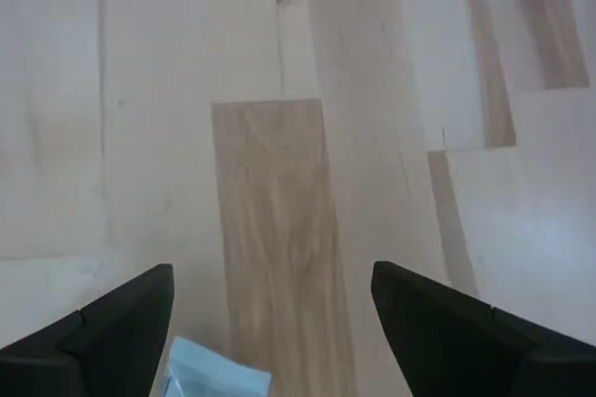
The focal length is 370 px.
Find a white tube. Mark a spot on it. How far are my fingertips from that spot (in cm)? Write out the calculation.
Where the fingertips would meet: at (278, 272), depth ≈ 11.0 cm
White tube: at (211, 382), depth ≈ 12.7 cm
Ahead = object depth - fingertip depth = 12.7 - 11.0 = 1.7 cm
Right of the fingertips ≈ -2.1 cm
Down from the fingertips ≈ 4.2 cm
Straight-line distance = √(ahead² + right² + down²) = √(1.7² + (-2.1)² + 4.2²) = 5.0 cm
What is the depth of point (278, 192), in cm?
14.6
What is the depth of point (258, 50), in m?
0.155
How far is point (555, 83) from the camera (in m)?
0.167
